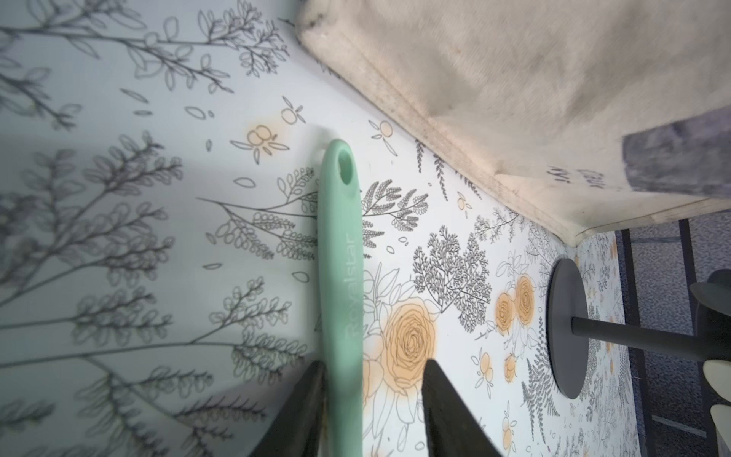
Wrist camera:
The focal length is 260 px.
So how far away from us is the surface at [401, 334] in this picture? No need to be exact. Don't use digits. five inches
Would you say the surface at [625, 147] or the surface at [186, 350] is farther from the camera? the surface at [625, 147]
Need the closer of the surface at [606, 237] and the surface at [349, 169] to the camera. the surface at [349, 169]
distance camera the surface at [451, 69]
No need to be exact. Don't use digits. four inches
